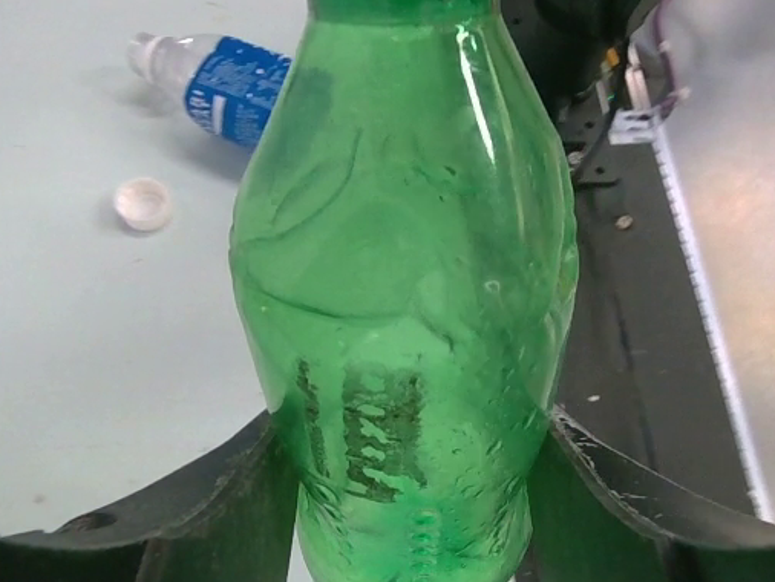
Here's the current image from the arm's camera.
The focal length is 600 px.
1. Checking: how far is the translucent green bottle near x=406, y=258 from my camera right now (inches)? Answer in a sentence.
From the lens, the translucent green bottle near x=406, y=258 is about 3.5 in away.
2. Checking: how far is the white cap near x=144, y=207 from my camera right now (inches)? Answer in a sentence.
From the lens, the white cap near x=144, y=207 is about 14.6 in away.
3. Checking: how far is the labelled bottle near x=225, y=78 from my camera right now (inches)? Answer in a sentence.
From the lens, the labelled bottle near x=225, y=78 is about 14.1 in away.
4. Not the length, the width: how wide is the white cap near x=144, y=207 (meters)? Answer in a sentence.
The white cap near x=144, y=207 has a width of 0.033 m.
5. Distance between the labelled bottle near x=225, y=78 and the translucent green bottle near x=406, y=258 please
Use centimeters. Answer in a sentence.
Measured point to point, the labelled bottle near x=225, y=78 and the translucent green bottle near x=406, y=258 are 32.5 cm apart.
